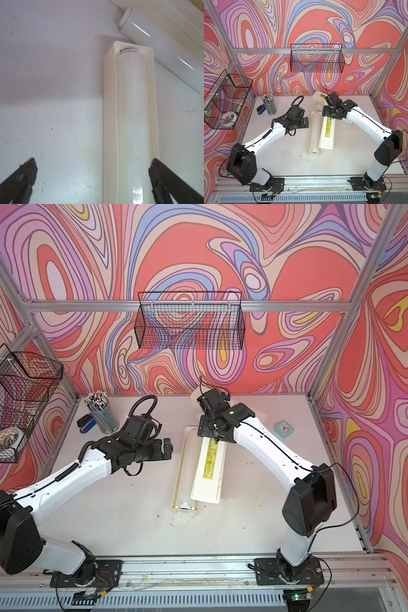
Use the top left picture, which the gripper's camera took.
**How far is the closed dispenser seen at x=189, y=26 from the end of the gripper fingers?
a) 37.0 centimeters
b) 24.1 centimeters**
a

